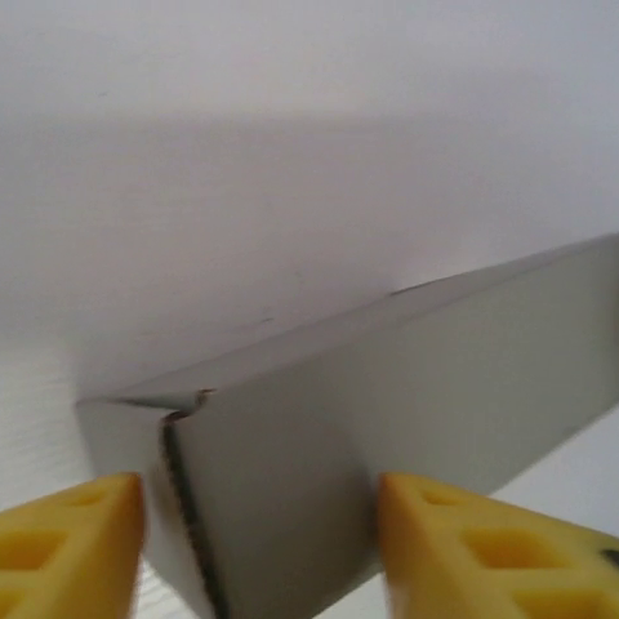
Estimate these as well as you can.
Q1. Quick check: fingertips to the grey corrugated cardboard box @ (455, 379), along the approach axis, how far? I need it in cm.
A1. 2.1

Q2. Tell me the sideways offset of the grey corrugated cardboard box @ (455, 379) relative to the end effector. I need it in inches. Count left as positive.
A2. -1.6

